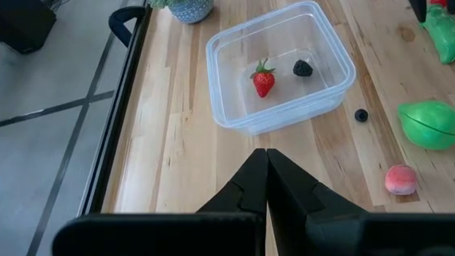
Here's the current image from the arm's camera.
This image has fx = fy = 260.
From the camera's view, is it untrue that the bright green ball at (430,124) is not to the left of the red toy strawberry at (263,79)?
no
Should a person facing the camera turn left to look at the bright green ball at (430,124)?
yes
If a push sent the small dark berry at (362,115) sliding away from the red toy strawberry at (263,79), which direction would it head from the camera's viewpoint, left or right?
right
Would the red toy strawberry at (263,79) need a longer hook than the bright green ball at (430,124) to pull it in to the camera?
yes
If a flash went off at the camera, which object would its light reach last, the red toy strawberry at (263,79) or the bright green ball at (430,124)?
the red toy strawberry
